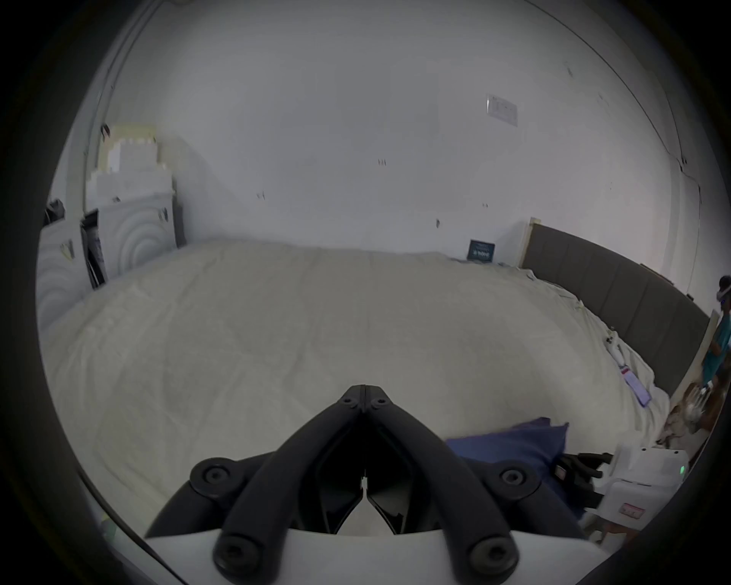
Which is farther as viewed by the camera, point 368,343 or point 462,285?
point 462,285

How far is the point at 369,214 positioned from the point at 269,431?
104.3cm

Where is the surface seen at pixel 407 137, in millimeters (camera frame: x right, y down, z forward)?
(207, -790, 898)

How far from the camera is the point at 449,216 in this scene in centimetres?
107.5

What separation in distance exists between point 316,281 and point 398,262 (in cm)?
39.9

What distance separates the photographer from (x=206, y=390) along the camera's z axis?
0.815ft

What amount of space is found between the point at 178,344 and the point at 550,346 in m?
0.863

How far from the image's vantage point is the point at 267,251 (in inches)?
34.91

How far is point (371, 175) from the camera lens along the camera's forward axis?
988 mm

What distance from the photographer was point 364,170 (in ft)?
3.203

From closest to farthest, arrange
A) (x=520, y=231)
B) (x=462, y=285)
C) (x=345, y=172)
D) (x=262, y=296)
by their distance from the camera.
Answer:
(x=262, y=296)
(x=462, y=285)
(x=345, y=172)
(x=520, y=231)

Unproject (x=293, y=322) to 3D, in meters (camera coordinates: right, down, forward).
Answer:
(-0.153, 0.062, 0.437)

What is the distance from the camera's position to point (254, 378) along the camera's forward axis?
0.295 meters

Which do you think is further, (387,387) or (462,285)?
(462,285)

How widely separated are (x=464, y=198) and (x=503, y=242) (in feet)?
1.247

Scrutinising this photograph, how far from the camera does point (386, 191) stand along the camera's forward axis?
1023 mm

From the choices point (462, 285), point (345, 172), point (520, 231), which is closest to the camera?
point (462, 285)

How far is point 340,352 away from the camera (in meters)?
0.377

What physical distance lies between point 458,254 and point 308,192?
0.899m

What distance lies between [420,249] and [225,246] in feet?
3.399

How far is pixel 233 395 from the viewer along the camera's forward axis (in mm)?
256

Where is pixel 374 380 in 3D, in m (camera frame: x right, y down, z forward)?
(0.014, 0.140, 0.328)

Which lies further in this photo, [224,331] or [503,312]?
[503,312]
